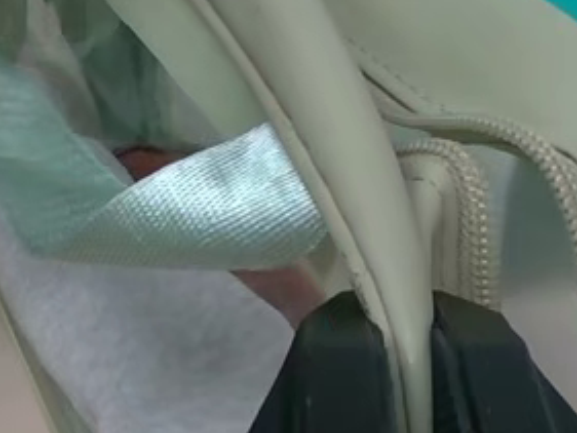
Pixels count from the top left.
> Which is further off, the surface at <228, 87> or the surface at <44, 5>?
surface at <44, 5>
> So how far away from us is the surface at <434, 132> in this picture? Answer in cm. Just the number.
10.6
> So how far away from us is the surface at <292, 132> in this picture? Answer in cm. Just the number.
9.4
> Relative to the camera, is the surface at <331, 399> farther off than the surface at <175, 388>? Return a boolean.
False
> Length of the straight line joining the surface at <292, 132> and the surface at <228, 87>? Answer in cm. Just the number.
1.6
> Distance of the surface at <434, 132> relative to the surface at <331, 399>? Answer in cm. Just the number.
4.9
